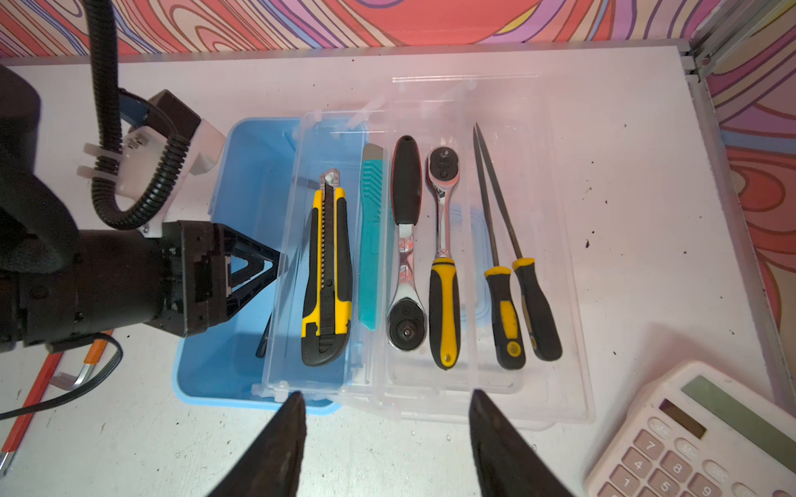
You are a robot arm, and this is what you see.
The yellow utility knife at x=328, y=276, length end to end?
a) 0.018m b) 0.160m c) 0.078m d) 0.038m
-> b
the yellow utility knife at x=328, y=276 broader than 0.08m
a) No b) Yes
-> a
Tell me the distance from the viewpoint to the yellow utility knife at x=328, y=276.
a) 0.491m b) 0.110m c) 0.233m d) 0.052m
-> c
How far is the pink calculator at x=705, y=433 to the yellow utility knife at x=328, y=276?
a) 0.328m b) 1.502m c) 3.215m d) 0.702m
-> a
